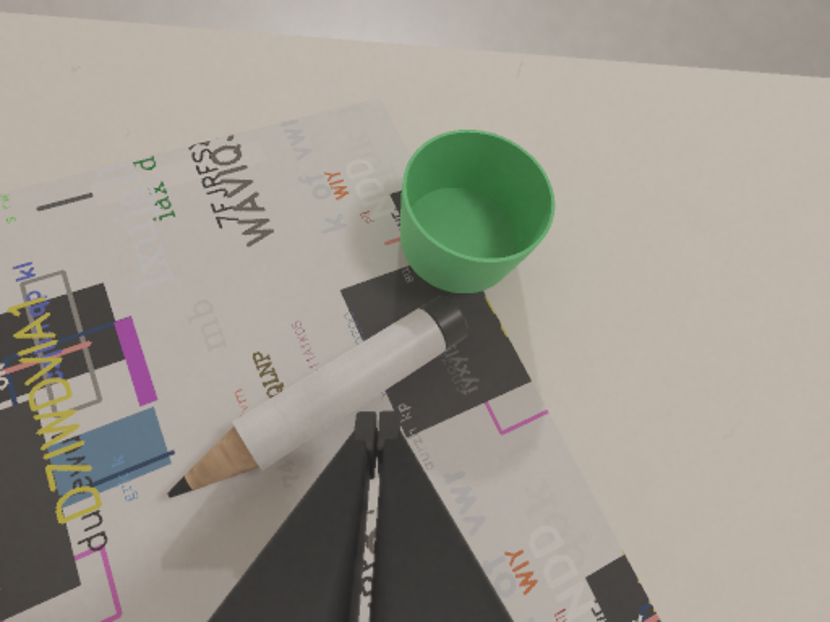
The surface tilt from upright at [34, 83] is 90°.
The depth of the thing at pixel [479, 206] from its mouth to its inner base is 3.1 centimeters.
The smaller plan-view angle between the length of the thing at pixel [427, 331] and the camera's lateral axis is 36°.
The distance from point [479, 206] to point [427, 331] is 7.0 centimeters.
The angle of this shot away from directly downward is 24°.
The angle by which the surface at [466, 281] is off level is 83°.
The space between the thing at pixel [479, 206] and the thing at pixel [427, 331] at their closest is 0.7 centimeters.
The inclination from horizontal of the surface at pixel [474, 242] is 0°.
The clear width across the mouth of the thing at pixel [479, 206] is 5.4 centimeters.
